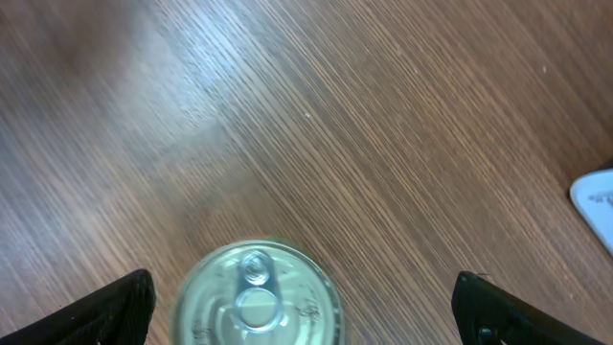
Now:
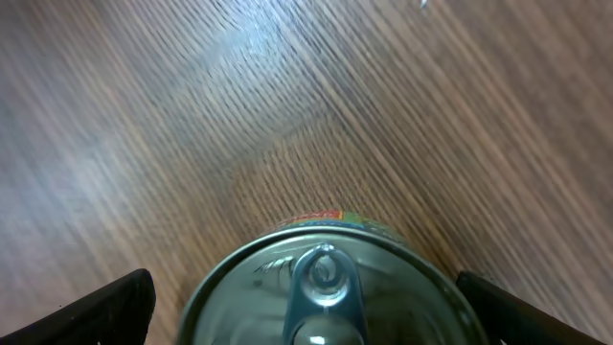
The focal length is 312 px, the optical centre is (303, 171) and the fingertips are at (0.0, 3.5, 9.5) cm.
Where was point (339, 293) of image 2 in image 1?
[263, 276]
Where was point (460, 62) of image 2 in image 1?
[327, 148]
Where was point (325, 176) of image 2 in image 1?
[253, 216]
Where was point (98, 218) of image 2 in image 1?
[99, 252]
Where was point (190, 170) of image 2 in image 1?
[166, 215]
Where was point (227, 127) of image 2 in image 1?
[192, 188]
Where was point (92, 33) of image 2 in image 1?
[98, 127]
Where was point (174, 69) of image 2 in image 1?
[156, 151]
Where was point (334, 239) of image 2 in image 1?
[260, 247]
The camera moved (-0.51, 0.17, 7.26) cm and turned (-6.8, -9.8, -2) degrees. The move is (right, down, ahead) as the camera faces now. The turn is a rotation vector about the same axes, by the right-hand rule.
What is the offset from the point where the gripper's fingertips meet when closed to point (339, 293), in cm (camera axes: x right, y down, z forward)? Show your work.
In image 1: (263, 276)
Lens distortion: small
Corrected for the turn = (263, 276) rotated by (6.8, 9.8, 2) degrees = (314, 235)
Shift in y = 235 - 293 = -58 px
Pixels from centre = 235 - 171 = 64 px
Depth = (focal length * move down - pixels from centre * move ahead) / shift = (312 * 0.17 - 64 * 7.26) / (-58) = (53.04 - 464.64) / (-58) = -411.6 / (-58) = 7.1 cm
Right of the camera = (x - centre x) * depth / focal length = (339 - 303) * 7.1 / 312 = 0.8 cm
Down from the camera = (y - centre y) * depth / focal length = (293 - 171) * 7.1 / 312 = 2.8 cm
Offset = (right, down, depth) - fingertips = (0.8, 2.8, 7.1) - (0.0, 3.5, 9.5) = (0.8, -0.7, -2.4) cm
Would closing now pinch that exact spot? maybe
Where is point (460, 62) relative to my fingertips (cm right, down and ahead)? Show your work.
In image 1: (327, 148)
Lens distortion: small
Corrected for the turn = (327, 148) rotated by (6.8, 9.8, 2) degrees = (384, 111)
Shift in x = 384 - 460 = -76 px
Pixels from centre = 384 - 303 = 81 px
Depth = (focal length * move right - pixels from centre * move ahead) / shift = (312 * (-0.51) - 81 * 7.26) / (-76) = (-159.12 - 588.06) / (-76) = -747.18 / (-76) = 9.8 cm
Right of the camera = (x - centre x) * depth / focal length = (460 - 303) * 9.8 / 312 = 4.9 cm
Down from the camera = (y - centre y) * depth / focal length = (62 - 171) * 9.8 / 312 = -3.4 cm
Offset = (right, down, depth) - fingertips = (4.9, -3.4, 9.8) - (0.0, 3.5, 9.5) = (4.9, -6.9, 0.3) cm
Would closing now pinch that exact spot? no
